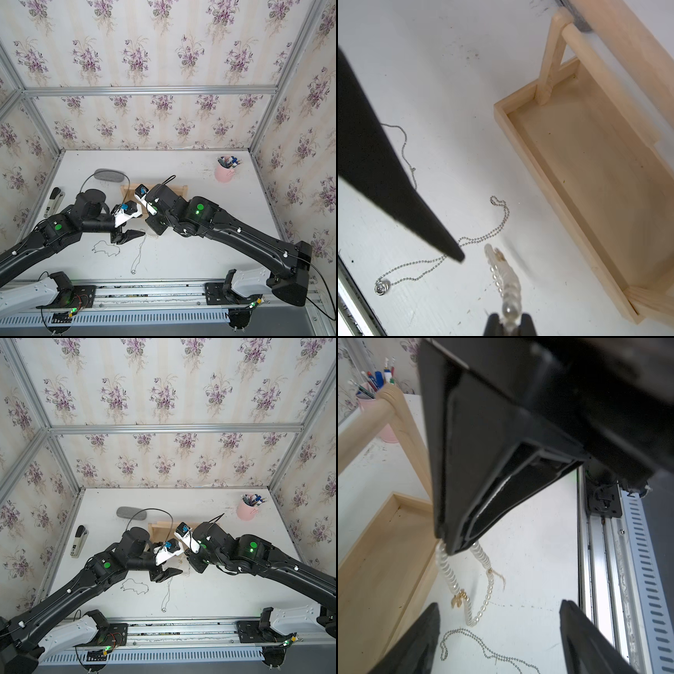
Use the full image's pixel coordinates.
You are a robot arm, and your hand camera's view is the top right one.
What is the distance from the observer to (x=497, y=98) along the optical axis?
396 millimetres

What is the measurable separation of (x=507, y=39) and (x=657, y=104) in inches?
13.38

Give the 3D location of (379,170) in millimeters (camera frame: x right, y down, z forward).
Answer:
(-35, 1, 72)

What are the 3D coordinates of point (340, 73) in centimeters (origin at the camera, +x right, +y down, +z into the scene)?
(-3.8, -2.0, 6.1)

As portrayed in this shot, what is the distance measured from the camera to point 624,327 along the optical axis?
1.050 feet

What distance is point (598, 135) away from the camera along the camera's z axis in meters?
0.386

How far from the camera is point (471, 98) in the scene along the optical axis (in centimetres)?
39.4

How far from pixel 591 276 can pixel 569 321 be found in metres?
0.060

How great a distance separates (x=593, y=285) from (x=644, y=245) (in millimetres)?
86

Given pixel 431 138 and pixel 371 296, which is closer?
pixel 371 296

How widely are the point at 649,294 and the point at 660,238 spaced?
0.093 metres

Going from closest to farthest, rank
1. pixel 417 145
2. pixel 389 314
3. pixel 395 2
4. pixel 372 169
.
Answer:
1. pixel 372 169
2. pixel 389 314
3. pixel 417 145
4. pixel 395 2

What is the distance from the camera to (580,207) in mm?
356

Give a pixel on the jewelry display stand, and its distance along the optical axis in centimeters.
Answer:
(607,174), 37.1 centimeters

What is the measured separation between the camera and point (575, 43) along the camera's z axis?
25.0 cm

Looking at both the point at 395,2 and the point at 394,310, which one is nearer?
the point at 394,310

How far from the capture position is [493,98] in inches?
15.59

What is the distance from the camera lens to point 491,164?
14.50 inches
